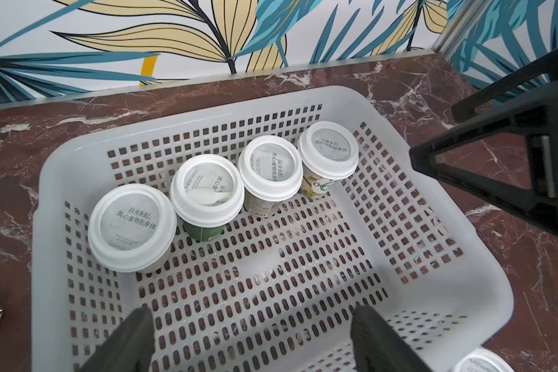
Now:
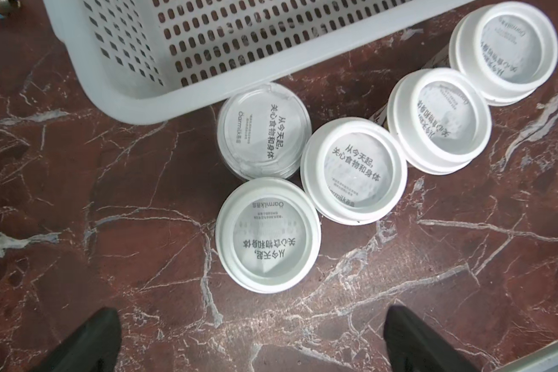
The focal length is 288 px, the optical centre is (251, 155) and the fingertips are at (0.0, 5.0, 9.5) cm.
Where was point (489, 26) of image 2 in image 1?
[462, 367]
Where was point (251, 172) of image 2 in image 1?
out of view
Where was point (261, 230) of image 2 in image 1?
out of view
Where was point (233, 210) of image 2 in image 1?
out of view
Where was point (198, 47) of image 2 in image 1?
[183, 363]
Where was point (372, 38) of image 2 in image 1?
out of view
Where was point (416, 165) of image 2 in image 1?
out of view
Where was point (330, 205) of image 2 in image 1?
out of view
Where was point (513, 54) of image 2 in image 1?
out of view
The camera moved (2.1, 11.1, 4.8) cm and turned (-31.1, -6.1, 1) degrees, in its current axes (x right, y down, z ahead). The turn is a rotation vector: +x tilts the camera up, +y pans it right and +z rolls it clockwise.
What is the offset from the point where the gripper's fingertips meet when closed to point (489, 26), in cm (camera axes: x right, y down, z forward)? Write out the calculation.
In image 1: (462, 367)
Lens distortion: small, but non-square pixels can throw off triangulation
Depth ~ 21.6 cm
Right of the camera ~ 17.9 cm
Down from the camera ~ -9.1 cm
Offset = (right, down, depth) - fingertips = (17.9, -9.1, 21.6) - (0.0, 5.0, 9.5) = (17.9, -14.1, 12.1) cm
Between the fingers? no
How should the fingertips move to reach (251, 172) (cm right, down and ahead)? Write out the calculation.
In image 1: out of view, so can't triangulate
Depth ~ 21.0 cm
Right of the camera = (x - centre x) * depth / focal length = (251 - 251) * 21.0 / 288 = 0.0 cm
Down from the camera = (y - centre y) * depth / focal length = (172 - 155) * 21.0 / 288 = 1.2 cm
Offset = (right, down, depth) - fingertips = (0.0, 1.2, 21.0) - (0.0, 5.0, 9.5) = (0.0, -3.8, 11.5) cm
Between the fingers? no
